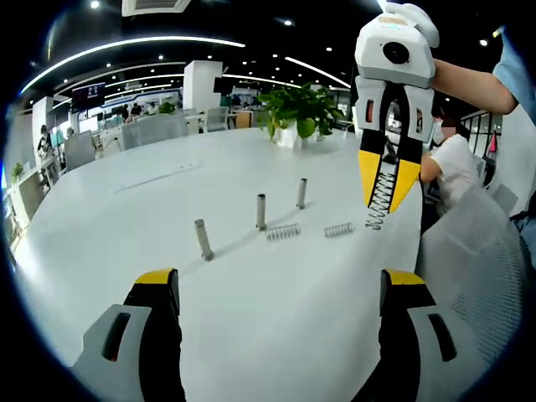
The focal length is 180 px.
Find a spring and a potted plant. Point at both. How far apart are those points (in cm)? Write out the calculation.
Spring: pixel (280, 232), depth ≈ 26.3 cm
Potted plant: pixel (298, 110), depth ≈ 61.4 cm
Offset across the image ≈ 38.3 cm
Depth offset = 61.4 − 26.3 = 35.1 cm
Total distance = √(offset across the image² + depth offset²) = √(38.3² + 35.1²) = 52.0 cm
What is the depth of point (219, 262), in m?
0.21
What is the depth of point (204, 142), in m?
0.79
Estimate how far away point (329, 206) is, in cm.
34.5
